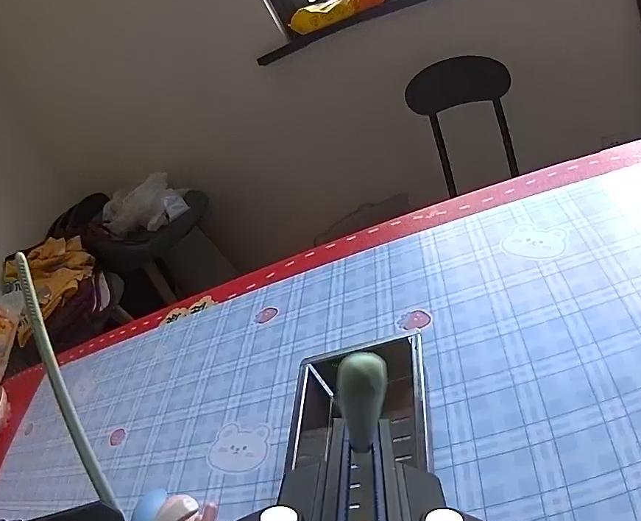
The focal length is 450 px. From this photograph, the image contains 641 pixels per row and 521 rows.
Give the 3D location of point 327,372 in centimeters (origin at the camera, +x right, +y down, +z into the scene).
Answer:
(0.5, 8.5, 33.7)

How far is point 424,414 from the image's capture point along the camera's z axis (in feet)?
0.83

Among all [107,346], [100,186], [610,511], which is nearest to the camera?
[610,511]

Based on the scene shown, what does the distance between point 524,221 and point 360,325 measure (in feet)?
0.63

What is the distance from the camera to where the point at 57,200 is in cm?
125.0

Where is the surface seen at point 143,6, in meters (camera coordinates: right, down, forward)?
(-0.480, -0.691, 1.012)

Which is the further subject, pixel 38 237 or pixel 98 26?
pixel 38 237

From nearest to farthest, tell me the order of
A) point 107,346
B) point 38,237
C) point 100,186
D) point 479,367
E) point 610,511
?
point 610,511 → point 479,367 → point 107,346 → point 38,237 → point 100,186

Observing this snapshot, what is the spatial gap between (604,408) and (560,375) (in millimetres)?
41

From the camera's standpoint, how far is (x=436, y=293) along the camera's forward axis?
0.39m

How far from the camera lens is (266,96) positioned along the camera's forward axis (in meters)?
1.14

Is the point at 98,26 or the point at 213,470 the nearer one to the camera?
the point at 213,470

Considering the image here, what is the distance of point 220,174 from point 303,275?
2.710ft

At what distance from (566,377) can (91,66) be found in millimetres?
1334

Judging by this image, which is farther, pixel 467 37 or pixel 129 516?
pixel 467 37

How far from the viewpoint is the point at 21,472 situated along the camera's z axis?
483 mm

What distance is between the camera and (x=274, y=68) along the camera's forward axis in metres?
1.09

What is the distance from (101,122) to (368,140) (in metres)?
0.78

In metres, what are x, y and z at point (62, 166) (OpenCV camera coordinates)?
(-0.819, -0.318, 1.256)

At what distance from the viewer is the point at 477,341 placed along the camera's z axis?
328mm

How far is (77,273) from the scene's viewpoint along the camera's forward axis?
3.136ft

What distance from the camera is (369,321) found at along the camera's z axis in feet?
1.33

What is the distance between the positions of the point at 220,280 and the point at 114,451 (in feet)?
3.19
